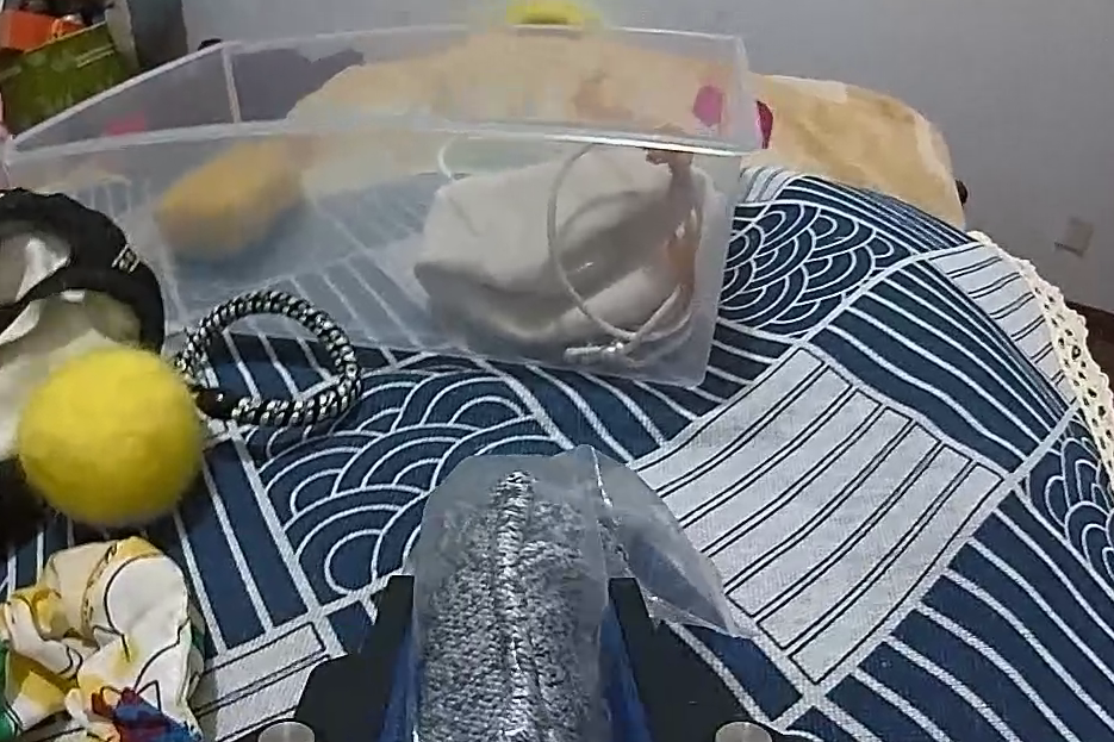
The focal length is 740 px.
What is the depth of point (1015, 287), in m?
0.23
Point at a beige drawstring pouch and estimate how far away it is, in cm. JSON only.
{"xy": [527, 254], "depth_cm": 18.7}
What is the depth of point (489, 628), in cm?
10.3
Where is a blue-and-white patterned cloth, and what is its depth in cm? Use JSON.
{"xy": [908, 468], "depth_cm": 16.0}
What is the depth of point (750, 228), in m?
0.26
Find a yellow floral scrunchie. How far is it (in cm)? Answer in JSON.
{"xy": [38, 683], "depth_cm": 12.1}
